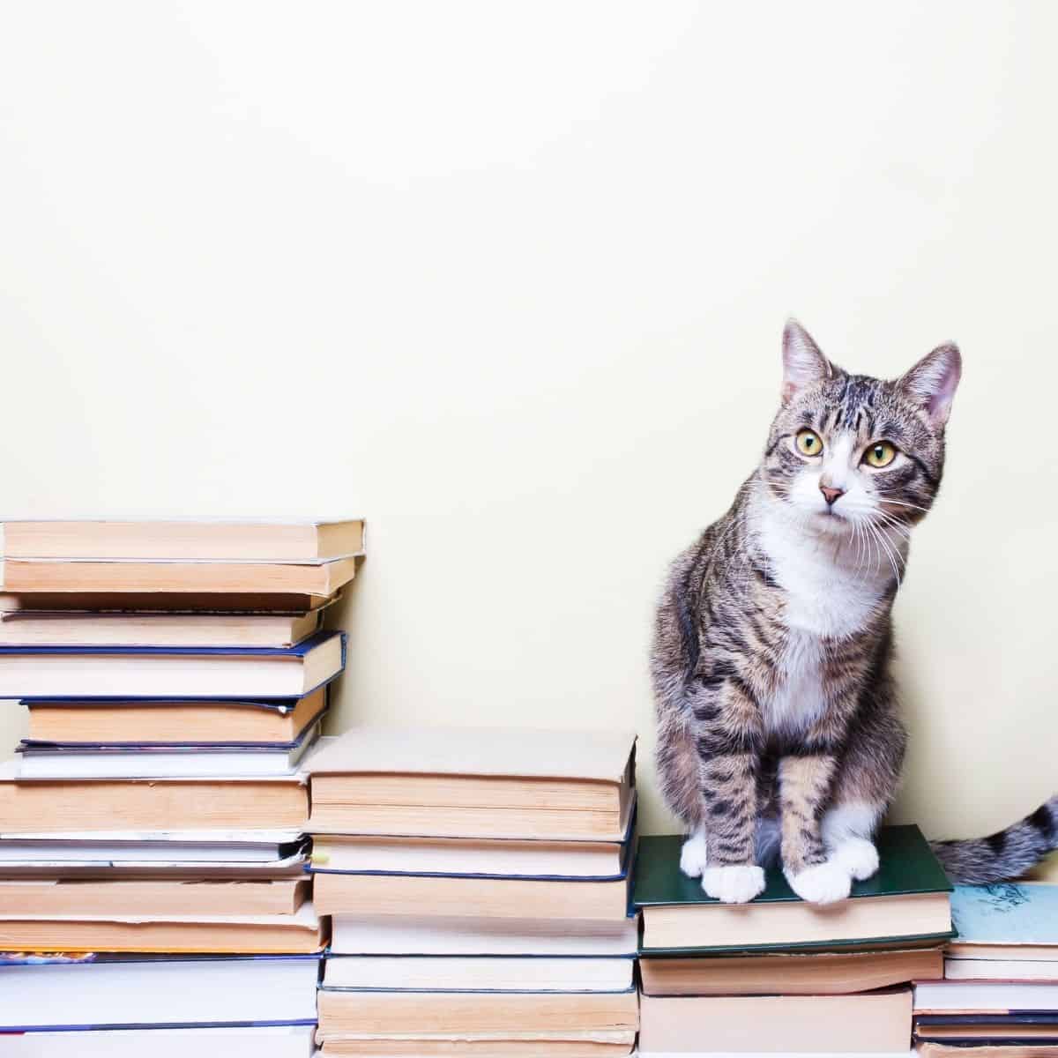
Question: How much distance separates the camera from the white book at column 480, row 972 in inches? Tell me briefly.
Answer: Depth: 37.6 inches.

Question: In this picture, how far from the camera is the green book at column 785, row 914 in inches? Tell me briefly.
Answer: Maybe 37.2 inches.

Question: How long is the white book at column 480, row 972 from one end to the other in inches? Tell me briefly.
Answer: close to 7.9 inches

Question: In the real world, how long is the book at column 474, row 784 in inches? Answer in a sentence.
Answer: That's around 8.3 inches.

